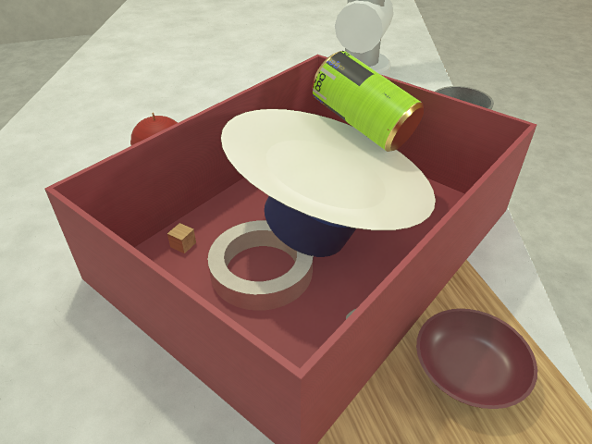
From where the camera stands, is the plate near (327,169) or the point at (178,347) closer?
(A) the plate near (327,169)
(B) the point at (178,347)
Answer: (B) the point at (178,347)
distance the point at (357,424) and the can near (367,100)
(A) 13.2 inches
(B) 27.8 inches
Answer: (A) 13.2 inches
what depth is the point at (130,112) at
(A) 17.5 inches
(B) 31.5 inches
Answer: (B) 31.5 inches
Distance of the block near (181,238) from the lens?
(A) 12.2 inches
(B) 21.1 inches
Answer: (B) 21.1 inches
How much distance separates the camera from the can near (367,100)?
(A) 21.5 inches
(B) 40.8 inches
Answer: (A) 21.5 inches
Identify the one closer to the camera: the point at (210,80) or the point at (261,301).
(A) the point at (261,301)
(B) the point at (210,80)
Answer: (A) the point at (261,301)
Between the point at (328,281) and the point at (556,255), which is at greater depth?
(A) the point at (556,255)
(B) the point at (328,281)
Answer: (A) the point at (556,255)
